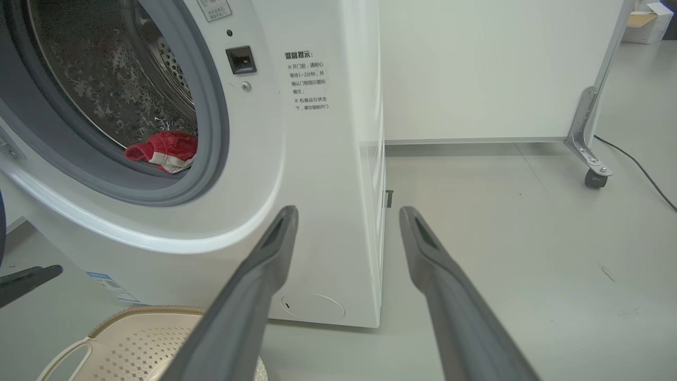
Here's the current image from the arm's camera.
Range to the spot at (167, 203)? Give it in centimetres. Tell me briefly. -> Roughly 32 centimetres from the viewpoint.
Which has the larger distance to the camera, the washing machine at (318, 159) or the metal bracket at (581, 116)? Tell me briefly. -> Probably the metal bracket.
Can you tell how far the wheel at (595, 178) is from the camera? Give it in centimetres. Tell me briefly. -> Approximately 64 centimetres.
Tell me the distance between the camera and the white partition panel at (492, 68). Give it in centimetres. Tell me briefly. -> About 64 centimetres from the camera.
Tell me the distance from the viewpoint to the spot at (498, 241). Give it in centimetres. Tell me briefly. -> It's roughly 57 centimetres from the lens.
